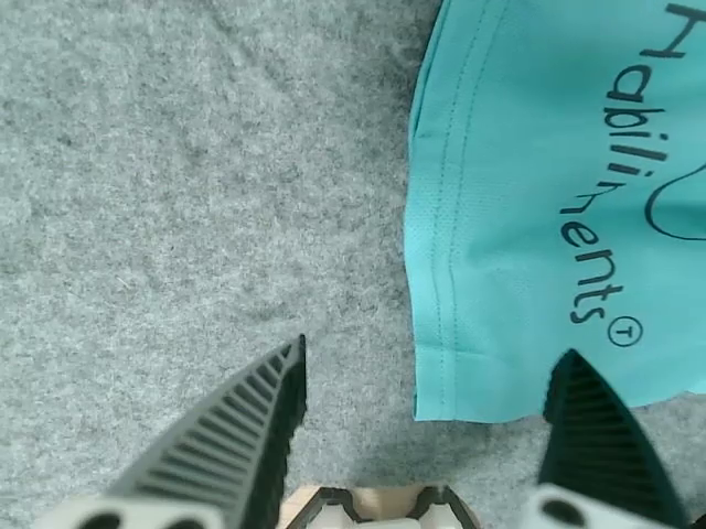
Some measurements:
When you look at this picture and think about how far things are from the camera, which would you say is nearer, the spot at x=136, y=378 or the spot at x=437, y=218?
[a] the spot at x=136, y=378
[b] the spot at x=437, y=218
b
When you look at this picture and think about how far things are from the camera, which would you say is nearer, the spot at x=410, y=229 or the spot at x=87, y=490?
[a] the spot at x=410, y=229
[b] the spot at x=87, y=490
a
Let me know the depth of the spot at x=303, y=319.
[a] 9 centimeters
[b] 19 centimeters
b
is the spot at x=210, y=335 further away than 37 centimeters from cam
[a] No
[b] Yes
a
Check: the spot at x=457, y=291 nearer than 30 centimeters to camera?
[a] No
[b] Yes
b
